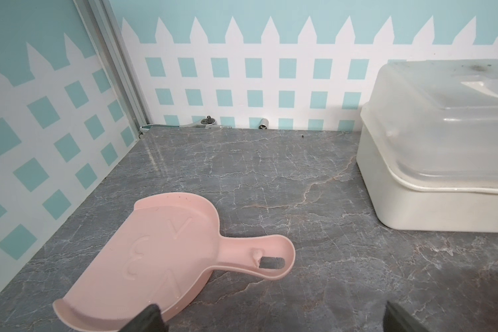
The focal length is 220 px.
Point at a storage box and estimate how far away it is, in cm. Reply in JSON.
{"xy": [469, 159], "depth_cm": 18.5}
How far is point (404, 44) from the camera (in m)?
0.353
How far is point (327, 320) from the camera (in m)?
0.187
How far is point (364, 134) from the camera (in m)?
0.295
